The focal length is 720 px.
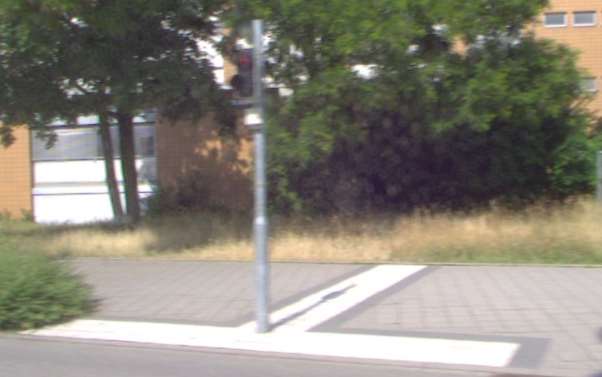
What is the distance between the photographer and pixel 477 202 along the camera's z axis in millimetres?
24782

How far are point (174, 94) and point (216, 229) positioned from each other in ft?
14.8

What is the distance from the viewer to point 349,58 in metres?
14.9

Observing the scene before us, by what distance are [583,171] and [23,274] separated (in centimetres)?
1823

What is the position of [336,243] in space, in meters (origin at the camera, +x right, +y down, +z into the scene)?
(0.77, 1.16, 15.67)

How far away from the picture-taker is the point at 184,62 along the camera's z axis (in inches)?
600

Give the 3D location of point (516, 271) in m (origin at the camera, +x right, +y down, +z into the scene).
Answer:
(3.67, 1.36, 12.17)

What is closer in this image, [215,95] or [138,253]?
[215,95]

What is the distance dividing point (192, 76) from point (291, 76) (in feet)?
6.75

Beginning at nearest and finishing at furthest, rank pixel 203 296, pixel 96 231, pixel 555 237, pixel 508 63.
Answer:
pixel 203 296
pixel 555 237
pixel 508 63
pixel 96 231

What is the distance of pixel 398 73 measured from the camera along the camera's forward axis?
15106 millimetres

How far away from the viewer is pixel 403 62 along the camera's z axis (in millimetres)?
15617

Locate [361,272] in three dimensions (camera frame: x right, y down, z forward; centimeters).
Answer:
(110, 145, 1295)

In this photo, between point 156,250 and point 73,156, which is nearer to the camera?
point 156,250

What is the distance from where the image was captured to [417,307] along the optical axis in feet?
31.1

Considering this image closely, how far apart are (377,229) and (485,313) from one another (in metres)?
9.67

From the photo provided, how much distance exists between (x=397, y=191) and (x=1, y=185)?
18.1 meters

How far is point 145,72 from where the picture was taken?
15.0 metres

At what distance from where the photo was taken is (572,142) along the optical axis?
21770 mm

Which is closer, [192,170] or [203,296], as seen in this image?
[203,296]

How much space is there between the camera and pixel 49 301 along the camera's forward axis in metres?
9.77

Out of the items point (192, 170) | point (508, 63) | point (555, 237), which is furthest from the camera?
point (192, 170)

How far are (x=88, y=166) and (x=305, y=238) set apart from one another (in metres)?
18.1
